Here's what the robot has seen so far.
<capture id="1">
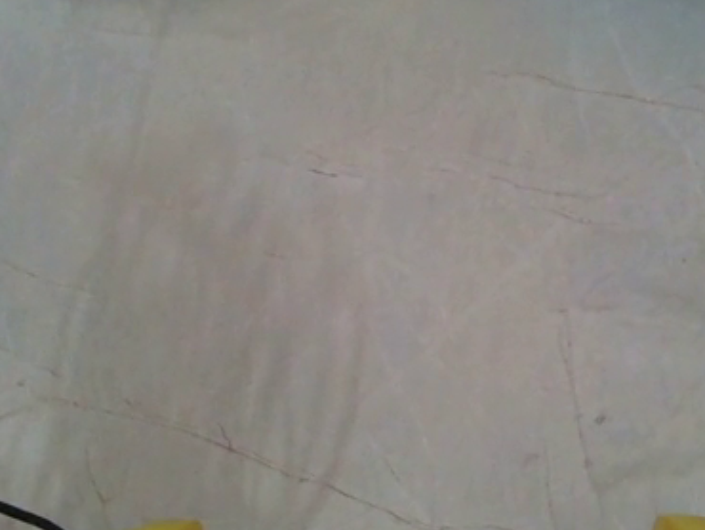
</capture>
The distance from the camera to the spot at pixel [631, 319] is 7 inches.
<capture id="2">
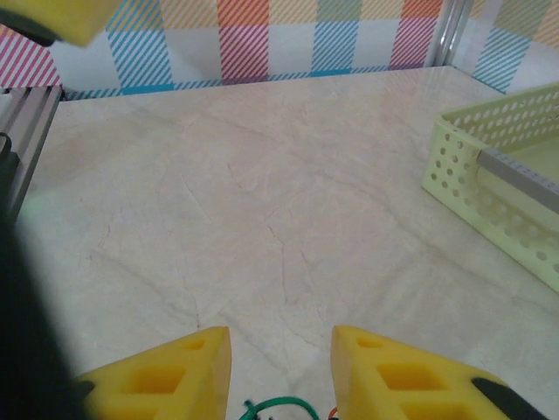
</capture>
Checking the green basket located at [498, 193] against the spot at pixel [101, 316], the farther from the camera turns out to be the green basket located at [498, 193].
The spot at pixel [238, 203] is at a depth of 14 inches.
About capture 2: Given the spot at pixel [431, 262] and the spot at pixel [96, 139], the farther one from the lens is the spot at pixel [96, 139].
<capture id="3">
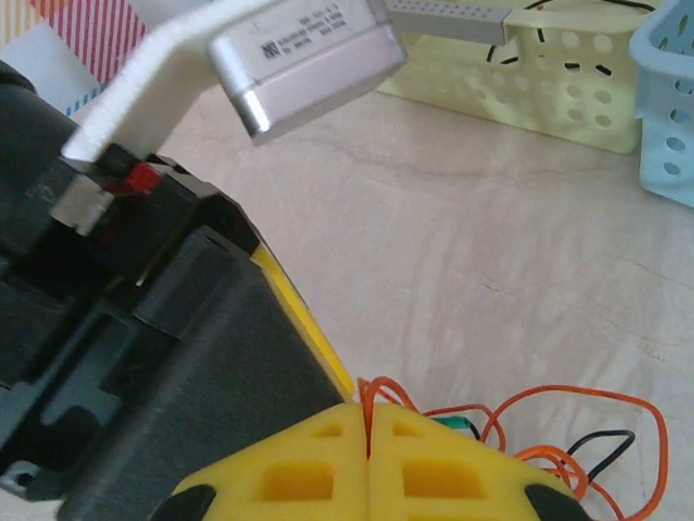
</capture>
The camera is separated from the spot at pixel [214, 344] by 4 inches.
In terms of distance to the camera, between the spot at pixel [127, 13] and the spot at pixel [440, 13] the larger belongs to the spot at pixel [127, 13].
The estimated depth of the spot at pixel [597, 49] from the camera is 8 inches.
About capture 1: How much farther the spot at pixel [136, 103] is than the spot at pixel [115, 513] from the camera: 2 inches.
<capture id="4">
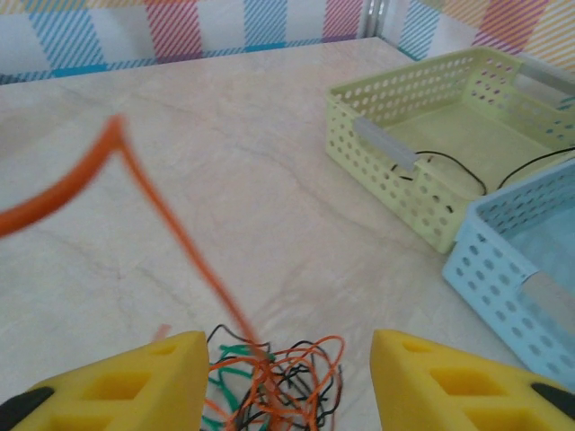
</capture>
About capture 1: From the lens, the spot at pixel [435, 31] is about 9 inches away.
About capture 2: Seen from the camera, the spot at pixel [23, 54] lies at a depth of 20 inches.
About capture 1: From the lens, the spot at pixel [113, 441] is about 8 inches away.
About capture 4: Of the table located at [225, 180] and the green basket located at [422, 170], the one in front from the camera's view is the green basket.
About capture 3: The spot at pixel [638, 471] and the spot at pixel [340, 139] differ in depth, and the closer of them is the spot at pixel [638, 471].
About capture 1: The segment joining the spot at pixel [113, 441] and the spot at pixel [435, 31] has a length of 6 inches.
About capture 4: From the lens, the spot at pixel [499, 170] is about 17 inches away.
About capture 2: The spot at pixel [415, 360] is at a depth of 3 inches.
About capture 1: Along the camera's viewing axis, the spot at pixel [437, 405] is 7 inches out.
